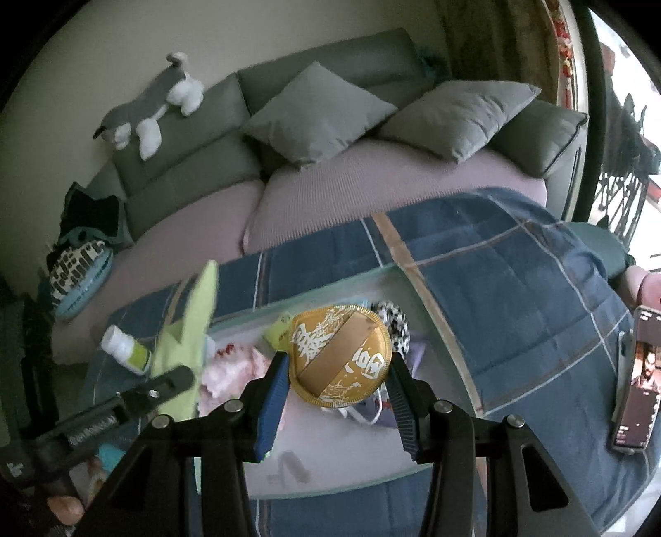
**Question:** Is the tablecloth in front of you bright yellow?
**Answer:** No, it's mostly blue.

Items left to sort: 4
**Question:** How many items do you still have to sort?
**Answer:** I have 4 items left to sort.

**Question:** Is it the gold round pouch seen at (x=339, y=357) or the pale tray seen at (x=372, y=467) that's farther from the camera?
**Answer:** The pale tray

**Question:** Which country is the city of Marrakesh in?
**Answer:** Morocco.

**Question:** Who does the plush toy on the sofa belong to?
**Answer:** I can't tell from the picture who owns the plush toy.

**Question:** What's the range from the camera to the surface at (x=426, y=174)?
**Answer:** Around 49.8 cm

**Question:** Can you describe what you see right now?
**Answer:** My black gripper holds a round gold item above a pale tray of small things on a blue checked cloth, with a sofa, cushions and a plush toy behind.

